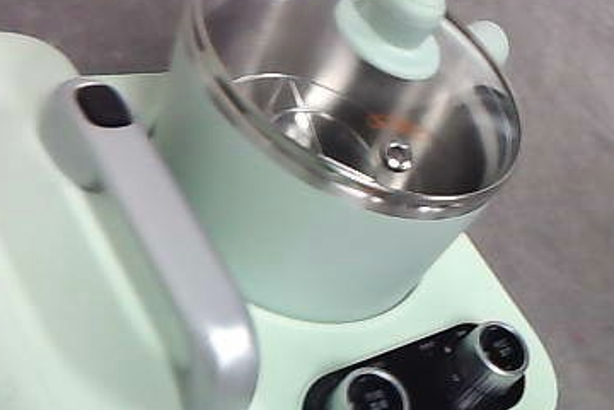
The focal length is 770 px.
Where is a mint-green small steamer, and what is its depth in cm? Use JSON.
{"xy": [350, 176], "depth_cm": 29.4}
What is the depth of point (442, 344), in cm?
38.7
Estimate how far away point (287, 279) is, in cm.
33.5
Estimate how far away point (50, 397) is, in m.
0.25
